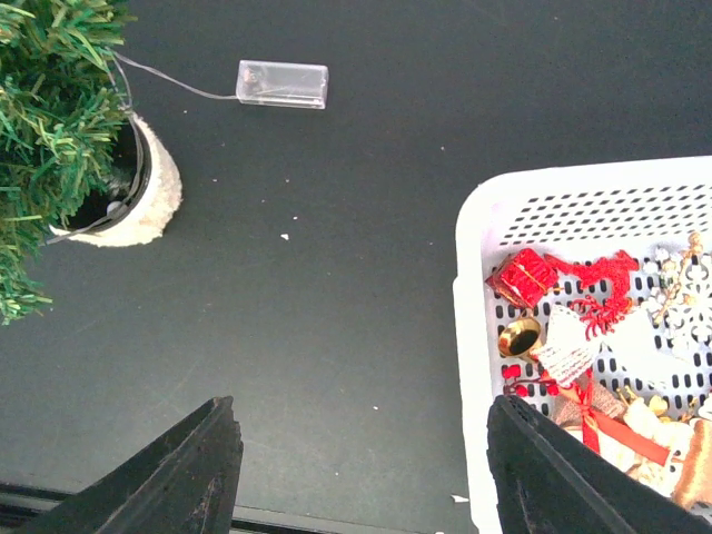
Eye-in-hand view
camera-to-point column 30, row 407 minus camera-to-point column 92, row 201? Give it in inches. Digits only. 2.2
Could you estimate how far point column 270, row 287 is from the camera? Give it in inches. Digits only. 14.4
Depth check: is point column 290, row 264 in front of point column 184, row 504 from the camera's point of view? No.
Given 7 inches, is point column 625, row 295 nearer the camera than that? No.
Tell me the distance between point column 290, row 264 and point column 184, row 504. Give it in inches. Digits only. 11.9
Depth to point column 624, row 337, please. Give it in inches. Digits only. 13.0
